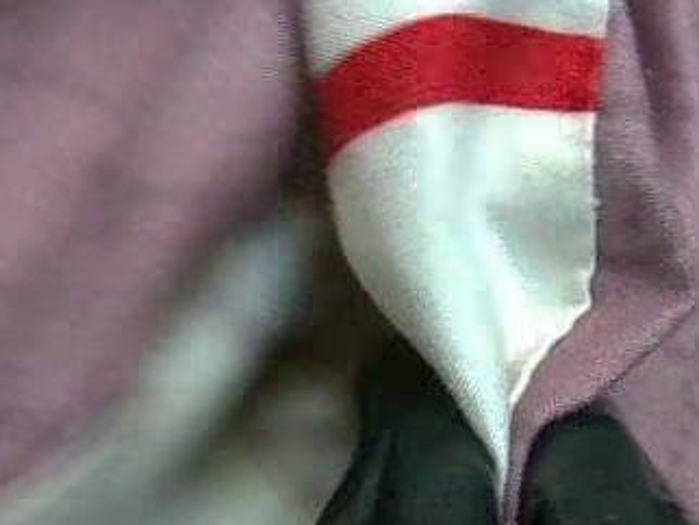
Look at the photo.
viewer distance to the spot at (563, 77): 8.3 cm.
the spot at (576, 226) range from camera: 8.5 cm.
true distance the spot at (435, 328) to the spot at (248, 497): 2.5 cm.
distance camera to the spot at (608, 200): 9.1 cm.
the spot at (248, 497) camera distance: 8.2 cm.
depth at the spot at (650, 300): 8.4 cm.
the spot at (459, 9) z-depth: 8.0 cm.
